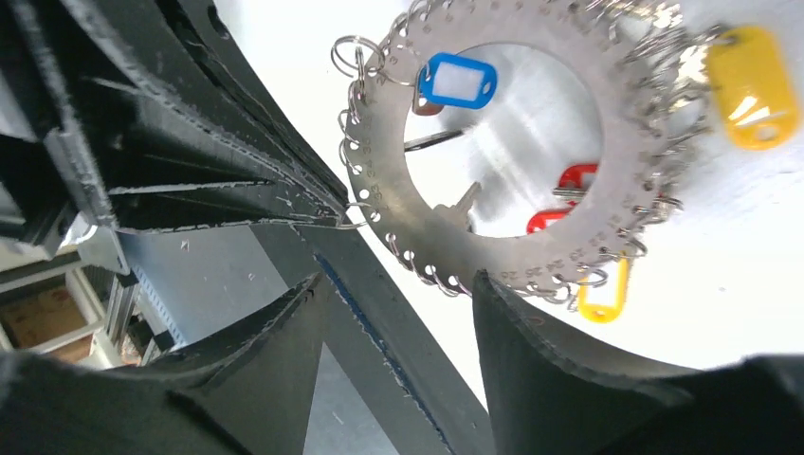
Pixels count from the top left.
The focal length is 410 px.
<question>Is the blue-tagged key near [458, 80] rightward of where the gripper currently is? (yes/no)</question>
<answer>Yes</answer>
<question>Lateral offset direction of the yellow tag near [751, 84] relative to the TCP: left or right?</question>
<answer>For the yellow tag near [751, 84], it's right.</answer>
